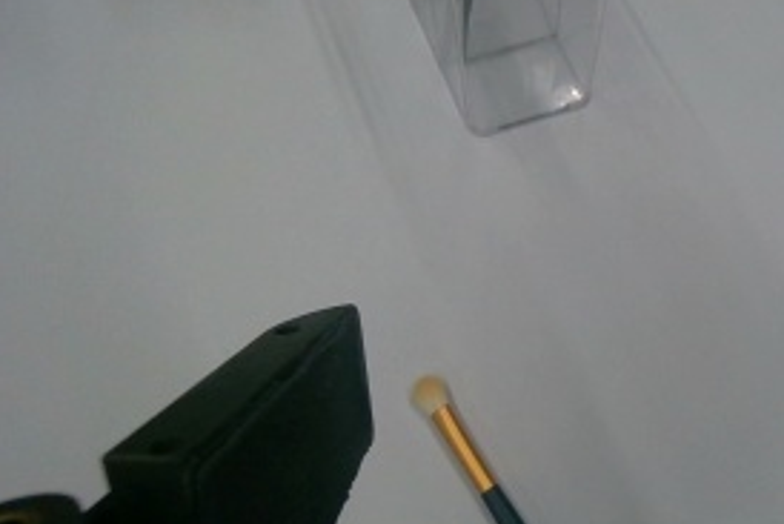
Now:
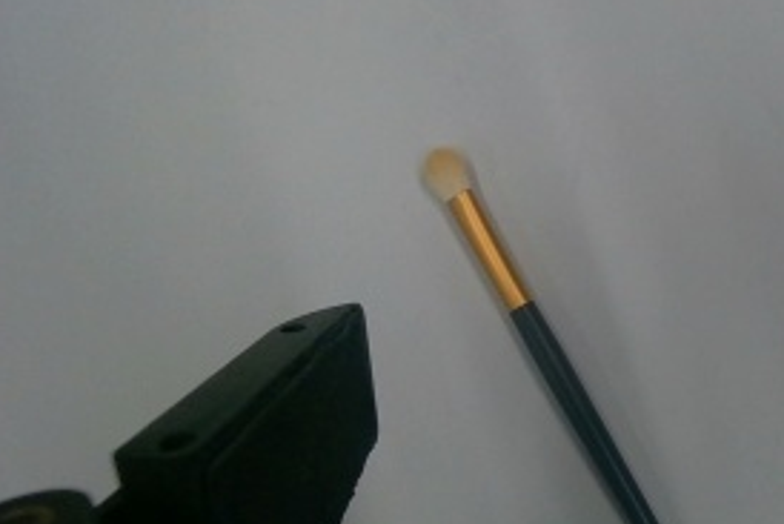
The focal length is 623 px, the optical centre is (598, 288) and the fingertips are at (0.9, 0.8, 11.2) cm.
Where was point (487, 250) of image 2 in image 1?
[462, 449]
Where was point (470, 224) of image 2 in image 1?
[449, 431]
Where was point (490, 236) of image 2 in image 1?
[464, 438]
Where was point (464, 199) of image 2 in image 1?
[444, 412]
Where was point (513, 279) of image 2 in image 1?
[482, 469]
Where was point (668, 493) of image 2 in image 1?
out of view
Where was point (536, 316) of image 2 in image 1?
[502, 497]
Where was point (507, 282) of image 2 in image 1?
[478, 471]
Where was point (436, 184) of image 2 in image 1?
[422, 403]
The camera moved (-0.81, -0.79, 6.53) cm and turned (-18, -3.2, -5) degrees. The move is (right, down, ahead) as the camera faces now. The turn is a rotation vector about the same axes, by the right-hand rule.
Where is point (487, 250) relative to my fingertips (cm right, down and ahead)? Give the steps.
Same point in image 1: (462, 449)
Lens distortion: small, but the parallax is too slight for a reliable depth
Depth by eye ≈ 16.5 cm
Right of the camera = (x - centre x) · depth / focal length = (487 - 598) · 16.5 / 623 = -2.9 cm
Down from the camera = (y - centre y) · depth / focal length = (250 - 288) · 16.5 / 623 = -1.0 cm
From the fingertips = (right, down, depth) - fingertips = (-2.9, -1.0, 16.5) - (0.9, 0.8, 11.2) = (-3.8, -1.8, 5.3) cm
Is that point where the fingertips would close? no
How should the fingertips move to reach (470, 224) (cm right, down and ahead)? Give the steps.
Same point in image 1: (449, 431)
Lens distortion: small
Corrected for the turn = (449, 431) rotated by (18, 3.2, 5) degrees = (485, 221)
Parallax in x = 485 - 470 = 15 px
Pixels from centre = 485 - 598 = -113 px
Depth = (focal length · move right - pixels from centre · move ahead) / parallax = (623 · (-0.81) - (-113) · 6.53) / 15 = (-504.63 - (-737.89)) / 15 = 233.26 / 15 = 15.6 cm
Right of the camera = (x - centre x) · depth / focal length = (470 - 598) · 15.6 / 623 = -3.2 cm
Down from the camera = (y - centre y) · depth / focal length = (224 - 288) · 15.6 / 623 = -1.6 cm
From the fingertips = (right, down, depth) - fingertips = (-3.2, -1.6, 15.6) - (0.9, 0.8, 11.2) = (-4.1, -2.4, 4.4) cm
Is that point where the fingertips would close? no
